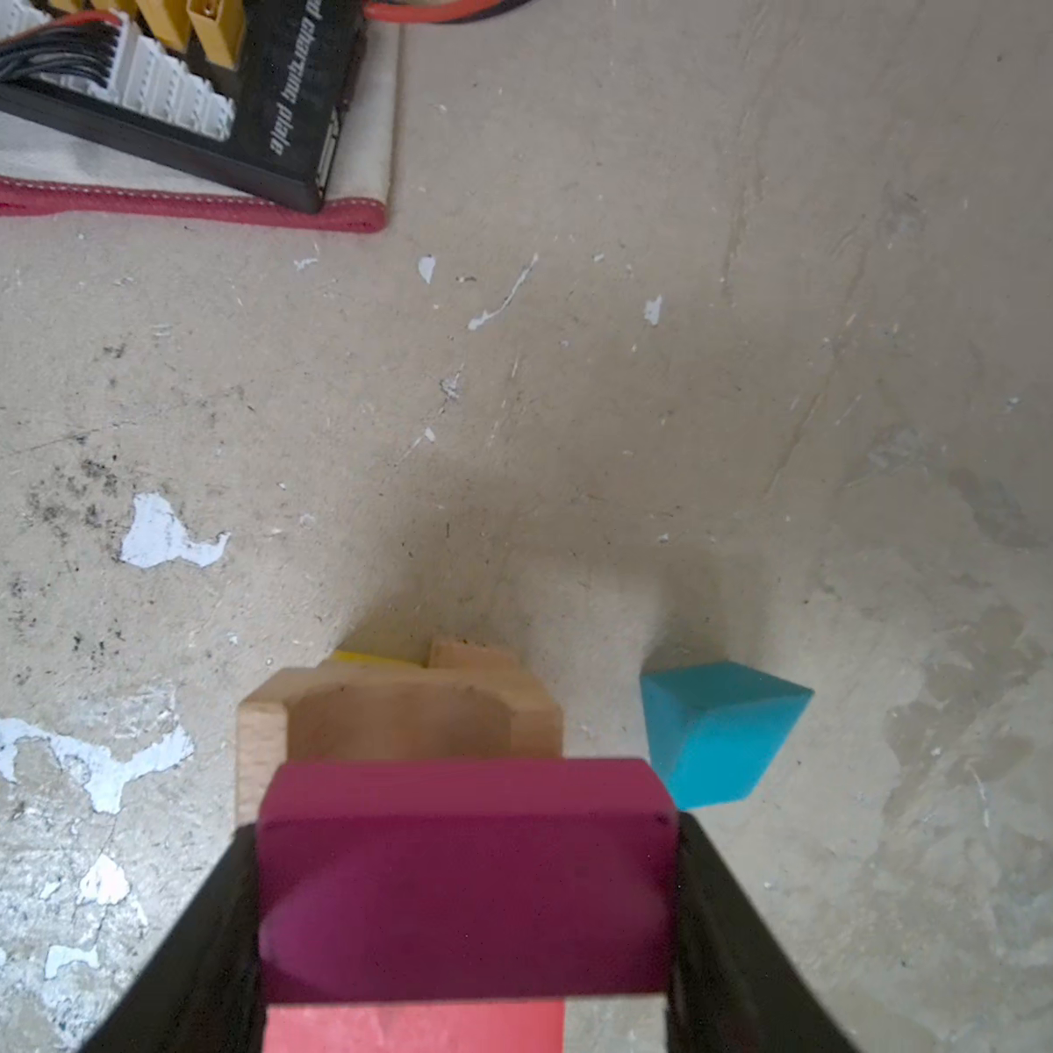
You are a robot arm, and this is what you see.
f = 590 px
**Can you measure the teal block at (720, 711) to the red block at (451, 879)?**
approximately 9.5 cm

**How much does the red block at (451, 879) measure along its longest side?**
approximately 5.4 cm

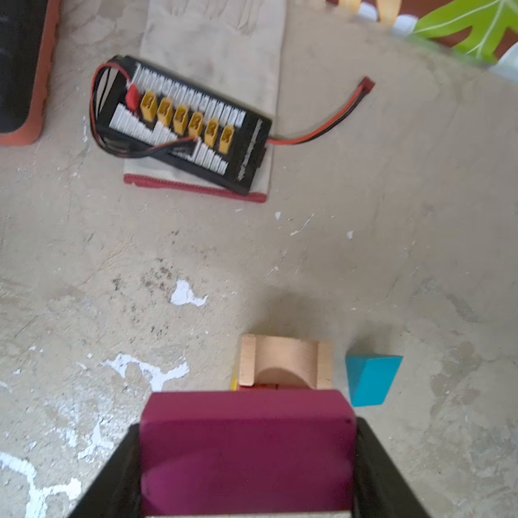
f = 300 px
**Can you measure the magenta block at (258, 451) to the teal block at (372, 370)?**
approximately 18.8 cm

**How much does the magenta block at (258, 451) measure along its longest side?**
approximately 5.7 cm

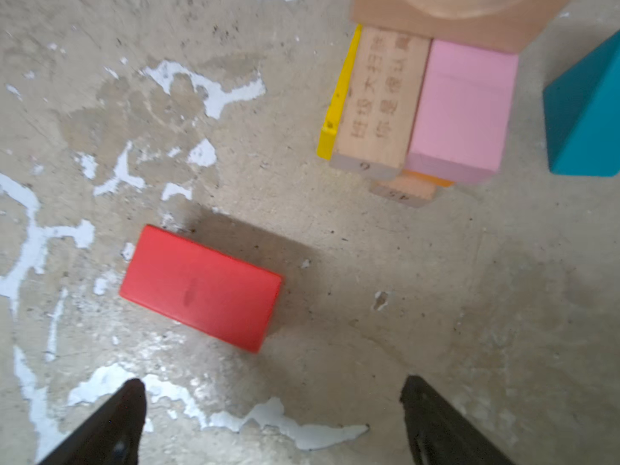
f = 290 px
**Can you measure the plain wood arch block at (493, 13) to the teal block at (606, 100)?**
approximately 7.5 cm

